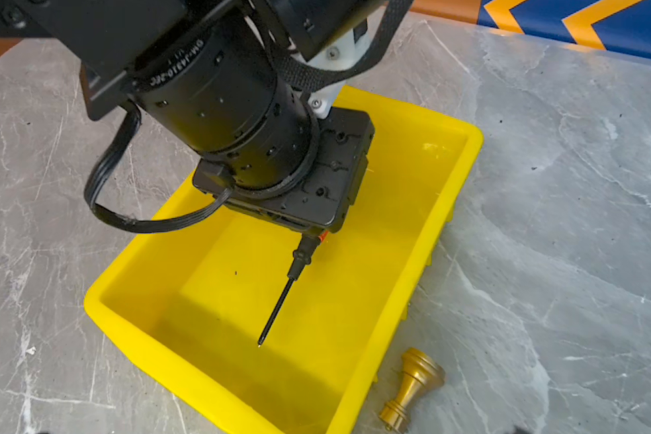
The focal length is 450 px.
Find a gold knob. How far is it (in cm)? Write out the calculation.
Position in the image: (420, 371)
Edge pixels: (381, 419), (431, 359)
Size in pixels = √((431 − 381)² + (419 − 359)²) = 78 px
Real size ≈ 4.6 cm
Depth = focal length × real size / size in pixels = 450 × 4.6 / 78 = 26.5 cm
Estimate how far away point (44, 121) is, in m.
0.534
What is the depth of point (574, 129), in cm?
40.1
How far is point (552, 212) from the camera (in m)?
0.355
